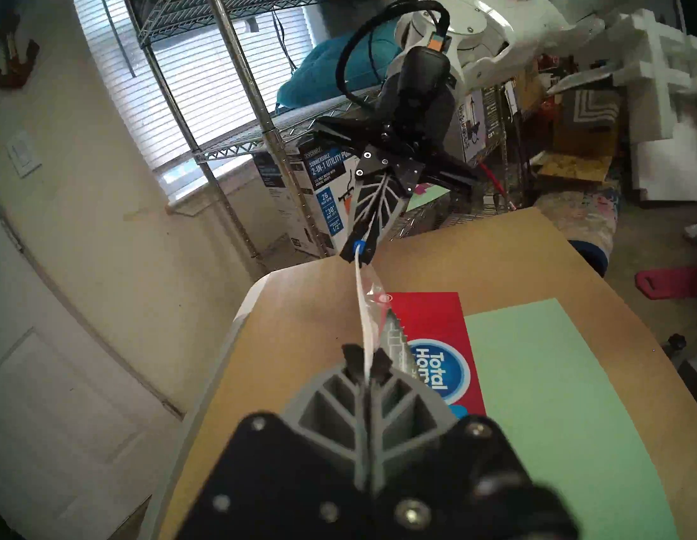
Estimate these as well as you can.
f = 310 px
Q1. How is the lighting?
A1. Daylight comes through the bright window blinds, while the rest of the room is dimmer.

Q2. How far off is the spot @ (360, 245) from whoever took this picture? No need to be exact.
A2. about 24 cm

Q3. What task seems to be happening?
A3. Two grippers handling a clear plastic bag

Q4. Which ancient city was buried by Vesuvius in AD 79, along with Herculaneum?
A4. Pompeii

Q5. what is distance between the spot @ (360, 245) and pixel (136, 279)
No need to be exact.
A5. about 93 cm

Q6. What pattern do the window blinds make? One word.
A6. Stripes

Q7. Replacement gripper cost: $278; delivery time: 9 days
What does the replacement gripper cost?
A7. $278

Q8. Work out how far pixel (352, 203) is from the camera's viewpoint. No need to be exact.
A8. about 25 cm

